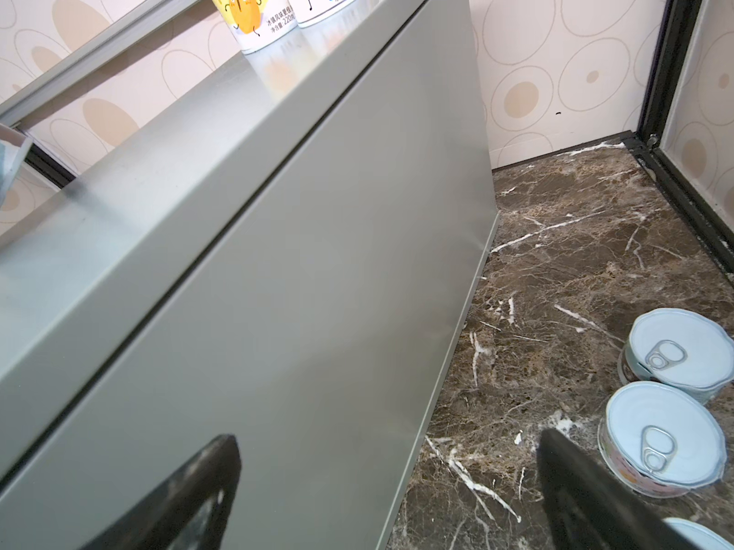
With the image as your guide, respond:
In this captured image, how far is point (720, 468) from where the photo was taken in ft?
0.686

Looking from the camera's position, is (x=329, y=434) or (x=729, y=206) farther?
(x=729, y=206)

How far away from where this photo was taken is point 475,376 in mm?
382

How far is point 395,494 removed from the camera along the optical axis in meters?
0.327

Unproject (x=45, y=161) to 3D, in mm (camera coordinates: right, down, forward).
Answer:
(-716, -240, 743)

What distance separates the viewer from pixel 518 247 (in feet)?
1.527

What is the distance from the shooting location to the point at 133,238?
122 mm

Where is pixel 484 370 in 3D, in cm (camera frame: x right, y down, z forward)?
(15.1, 11.3, 38.2)

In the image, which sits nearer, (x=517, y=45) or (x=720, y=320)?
(x=720, y=320)

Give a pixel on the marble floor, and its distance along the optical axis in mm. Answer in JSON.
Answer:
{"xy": [591, 239], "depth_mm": 422}

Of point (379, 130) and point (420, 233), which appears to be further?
point (420, 233)

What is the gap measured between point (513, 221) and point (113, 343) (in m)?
0.522

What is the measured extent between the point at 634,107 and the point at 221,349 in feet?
2.360

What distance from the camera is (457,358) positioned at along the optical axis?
40.6 cm

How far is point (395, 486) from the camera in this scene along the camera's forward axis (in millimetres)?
324

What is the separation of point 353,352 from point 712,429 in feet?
0.933

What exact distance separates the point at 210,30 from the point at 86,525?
634 mm

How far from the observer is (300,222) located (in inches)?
6.92
